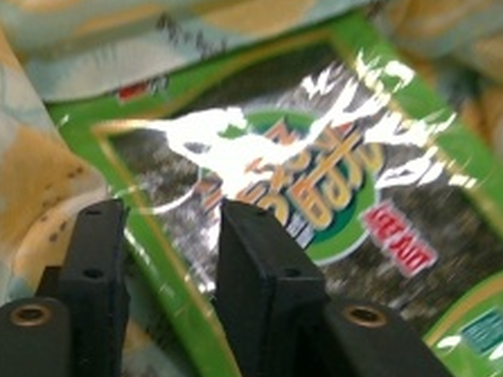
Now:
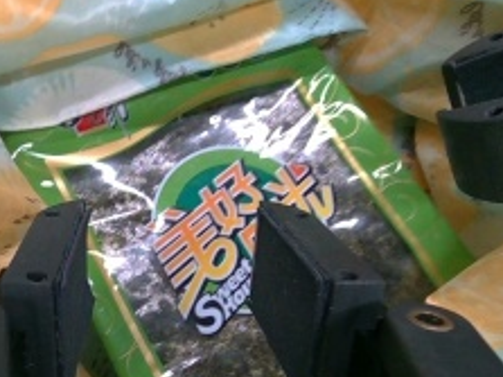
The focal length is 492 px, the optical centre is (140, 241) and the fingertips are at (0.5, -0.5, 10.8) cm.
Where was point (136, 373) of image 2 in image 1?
[194, 328]
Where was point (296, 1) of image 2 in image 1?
out of view
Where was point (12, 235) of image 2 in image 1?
[64, 188]
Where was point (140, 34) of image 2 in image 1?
[183, 5]
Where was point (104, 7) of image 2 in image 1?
out of view
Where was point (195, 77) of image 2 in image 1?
[235, 50]
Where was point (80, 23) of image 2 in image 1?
out of view
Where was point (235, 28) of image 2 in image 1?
out of view
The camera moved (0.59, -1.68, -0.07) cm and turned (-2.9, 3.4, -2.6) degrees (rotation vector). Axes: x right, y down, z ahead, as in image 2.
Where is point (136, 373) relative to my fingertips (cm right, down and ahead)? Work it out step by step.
Match in image 1: (194, 328)
Lens distortion: small
With the camera's turn undone = (194, 328) rotated by (2.9, -3.4, 2.6) degrees = (161, 304)
Shift in y = 304 - 373 = -69 px
Pixels from centre = 304 - 241 = 63 px
Depth = (focal length · move down - pixels from centre · move ahead) / shift = (492 · (-1.68) - 63 · (-0.07)) / (-69) = (-826.56 - (-4.41)) / (-69) = -822.15 / (-69) = 11.9 cm
Right of the camera = (x - centre x) · depth / focal length = (136 - 140) · 11.9 / 492 = -0.1 cm
Down from the camera = (y - centre y) · depth / focal length = (373 - 241) · 11.9 / 492 = 3.2 cm
From the fingertips = (right, down, depth) - fingertips = (-0.1, 3.2, 11.9) - (0.5, -0.5, 10.8) = (-0.6, 3.7, 1.1) cm
Between the fingers? no
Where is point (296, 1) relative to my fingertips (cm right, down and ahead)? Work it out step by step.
Match in image 1: out of view, so can't triangulate
Depth ≈ 14.2 cm
Right of the camera = (x - centre x) · depth / focal length = (296 - 140) · 14.2 / 492 = 4.5 cm
Down from the camera = (y - centre y) · depth / focal length = (1 - 241) · 14.2 / 492 = -6.9 cm
From the fingertips = (right, down, depth) - fingertips = (4.5, -6.9, 14.2) - (0.5, -0.5, 10.8) = (4.0, -6.4, 3.4) cm
Between the fingers? no
